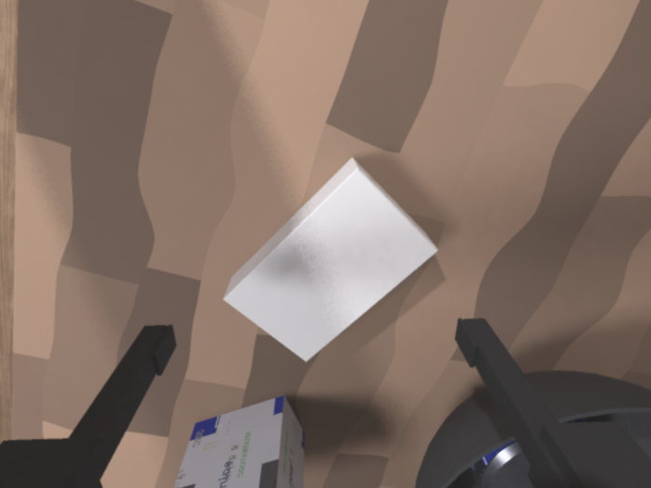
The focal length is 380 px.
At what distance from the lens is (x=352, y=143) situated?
0.195 meters

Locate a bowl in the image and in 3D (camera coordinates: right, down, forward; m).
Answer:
(566, 401), at (0.118, 0.077, 0.185)

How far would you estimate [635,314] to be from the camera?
0.802 feet

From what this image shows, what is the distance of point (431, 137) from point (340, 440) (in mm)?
221

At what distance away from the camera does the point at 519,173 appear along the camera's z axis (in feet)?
0.671

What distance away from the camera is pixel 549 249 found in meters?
0.224

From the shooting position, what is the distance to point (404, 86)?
18.5 centimetres

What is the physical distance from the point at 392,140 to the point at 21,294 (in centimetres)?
22.9

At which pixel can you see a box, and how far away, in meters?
(330,263), 0.192 meters

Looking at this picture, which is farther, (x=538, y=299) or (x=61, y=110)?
(x=538, y=299)

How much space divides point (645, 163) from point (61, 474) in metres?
0.279

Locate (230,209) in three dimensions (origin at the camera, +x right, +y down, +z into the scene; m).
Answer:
(-0.052, -0.019, 0.207)

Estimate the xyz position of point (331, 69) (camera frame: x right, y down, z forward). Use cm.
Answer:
(0.3, -8.3, 18.1)

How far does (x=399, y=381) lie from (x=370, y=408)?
0.030 meters

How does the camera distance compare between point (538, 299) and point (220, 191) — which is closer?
point (220, 191)

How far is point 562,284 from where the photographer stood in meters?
0.234

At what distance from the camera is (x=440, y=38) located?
0.177 m

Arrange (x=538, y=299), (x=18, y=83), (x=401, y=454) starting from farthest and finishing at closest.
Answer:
(x=401, y=454) > (x=538, y=299) > (x=18, y=83)

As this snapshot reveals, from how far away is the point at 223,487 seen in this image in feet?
0.695
